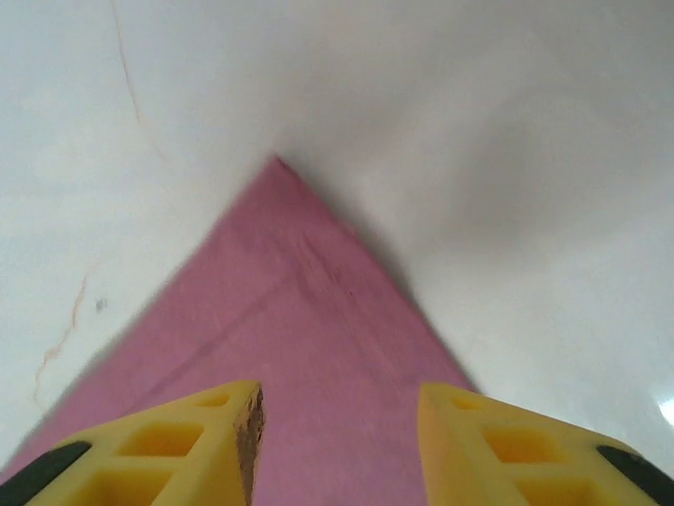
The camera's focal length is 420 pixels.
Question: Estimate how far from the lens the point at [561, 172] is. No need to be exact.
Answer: roughly 11cm

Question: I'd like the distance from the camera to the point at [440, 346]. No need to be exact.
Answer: roughly 13cm

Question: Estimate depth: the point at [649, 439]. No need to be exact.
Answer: roughly 12cm

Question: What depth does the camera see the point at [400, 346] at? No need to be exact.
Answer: roughly 13cm

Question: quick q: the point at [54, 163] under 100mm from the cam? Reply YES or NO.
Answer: NO

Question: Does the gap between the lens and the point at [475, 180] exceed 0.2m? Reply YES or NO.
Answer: NO

